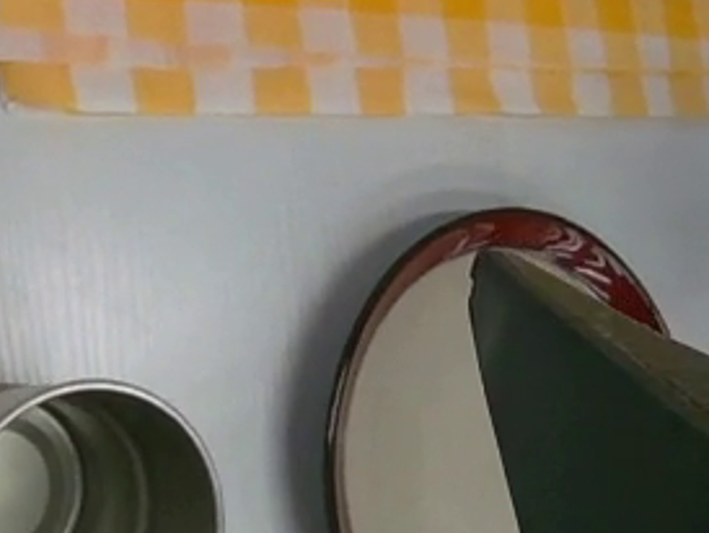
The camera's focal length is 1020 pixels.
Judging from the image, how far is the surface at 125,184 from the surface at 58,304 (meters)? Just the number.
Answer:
0.049
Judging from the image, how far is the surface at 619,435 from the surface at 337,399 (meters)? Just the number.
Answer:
0.284
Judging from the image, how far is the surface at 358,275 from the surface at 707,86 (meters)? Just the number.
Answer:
0.251
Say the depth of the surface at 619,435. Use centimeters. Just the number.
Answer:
10.3
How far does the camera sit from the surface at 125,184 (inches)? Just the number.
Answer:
13.9
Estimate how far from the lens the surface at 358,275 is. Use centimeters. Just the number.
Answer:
41.2
